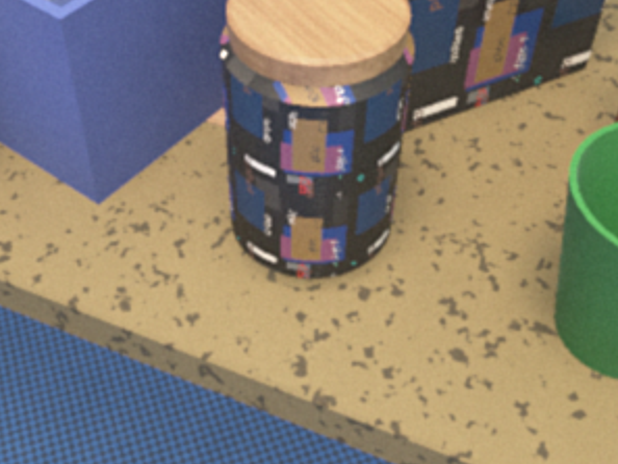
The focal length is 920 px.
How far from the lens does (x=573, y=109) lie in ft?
1.830

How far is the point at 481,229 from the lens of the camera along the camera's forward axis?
0.490 metres

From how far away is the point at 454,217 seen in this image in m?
0.496

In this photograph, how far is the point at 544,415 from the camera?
1.364ft

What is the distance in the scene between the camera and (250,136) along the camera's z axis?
1.317 feet

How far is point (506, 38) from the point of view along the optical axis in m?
0.523
